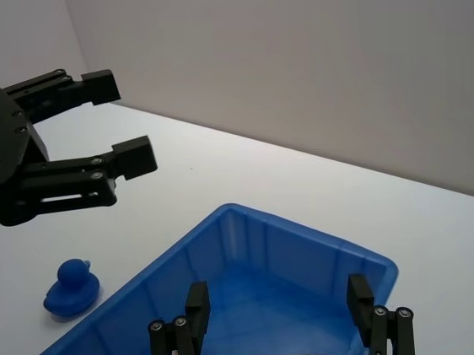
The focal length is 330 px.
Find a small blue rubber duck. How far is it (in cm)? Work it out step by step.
Pixel: (70, 292)
Edge pixels: (56, 281), (95, 300)
Size in the image = √((95 - 56)² + (300 - 281)²) = 43 px
True size ≈ 4.2 cm
Distance = focal length × true size / size in the image = 330 × 4.2 / 43 = 32.2 cm
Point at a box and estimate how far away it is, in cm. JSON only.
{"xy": [313, 237], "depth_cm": 29.8}
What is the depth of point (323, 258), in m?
0.301
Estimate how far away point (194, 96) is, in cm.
66.0
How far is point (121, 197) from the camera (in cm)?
48.3
